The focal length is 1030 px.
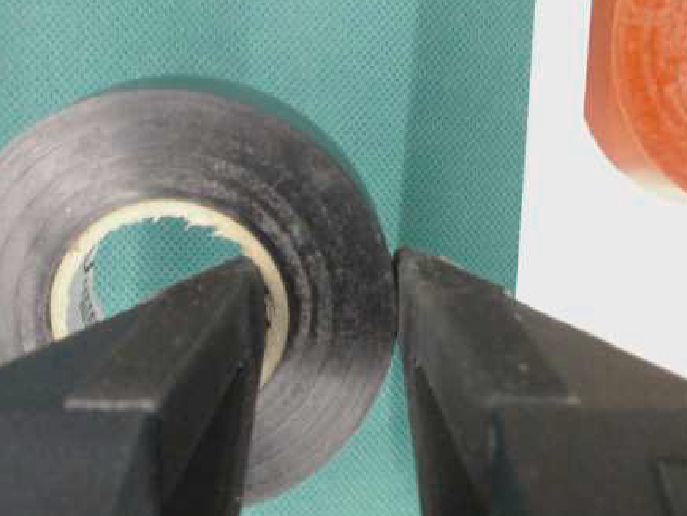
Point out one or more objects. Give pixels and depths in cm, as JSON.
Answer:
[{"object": "black tape", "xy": [184, 154], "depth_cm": 15.4}, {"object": "white case", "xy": [578, 263], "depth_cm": 24.7}]

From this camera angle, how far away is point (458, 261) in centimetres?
24.1

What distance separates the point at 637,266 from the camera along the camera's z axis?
252 millimetres

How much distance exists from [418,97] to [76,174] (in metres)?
0.10

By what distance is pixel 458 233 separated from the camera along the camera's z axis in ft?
0.79

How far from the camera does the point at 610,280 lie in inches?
9.85

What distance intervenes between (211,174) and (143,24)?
7.6 centimetres

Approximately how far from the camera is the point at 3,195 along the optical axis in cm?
15.4

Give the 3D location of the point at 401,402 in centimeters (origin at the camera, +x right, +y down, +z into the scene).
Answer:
(1.3, 3.4, 24.0)

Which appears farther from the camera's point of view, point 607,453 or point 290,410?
point 290,410

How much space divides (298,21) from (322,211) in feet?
0.27

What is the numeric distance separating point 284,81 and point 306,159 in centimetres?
7.6

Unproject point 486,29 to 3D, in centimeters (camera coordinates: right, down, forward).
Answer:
(3.3, -5.3, 23.7)

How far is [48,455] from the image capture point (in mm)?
78

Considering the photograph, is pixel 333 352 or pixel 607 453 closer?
pixel 607 453

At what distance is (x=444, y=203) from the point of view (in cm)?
23.8

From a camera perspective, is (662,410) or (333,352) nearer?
(662,410)

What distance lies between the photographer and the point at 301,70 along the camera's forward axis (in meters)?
0.23
